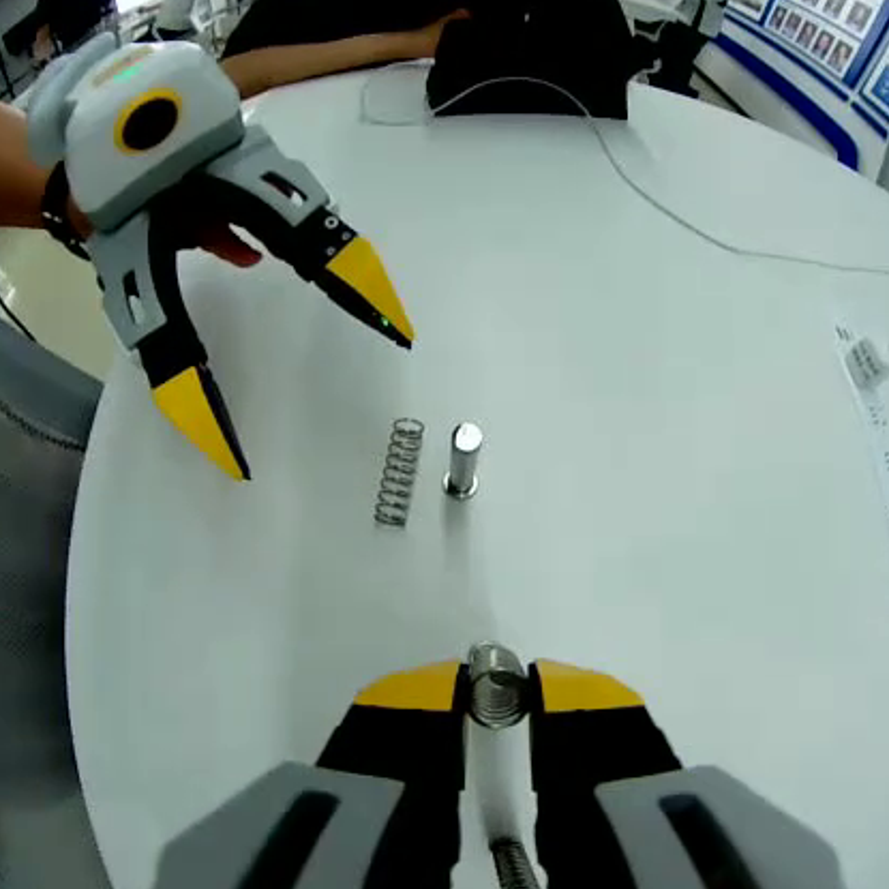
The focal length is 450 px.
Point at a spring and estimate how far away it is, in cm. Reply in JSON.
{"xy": [408, 433], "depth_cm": 22.4}
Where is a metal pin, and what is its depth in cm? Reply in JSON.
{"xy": [459, 483], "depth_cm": 20.8}
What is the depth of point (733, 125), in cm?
48.4
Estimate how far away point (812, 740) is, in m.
0.18
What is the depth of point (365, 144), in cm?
33.5
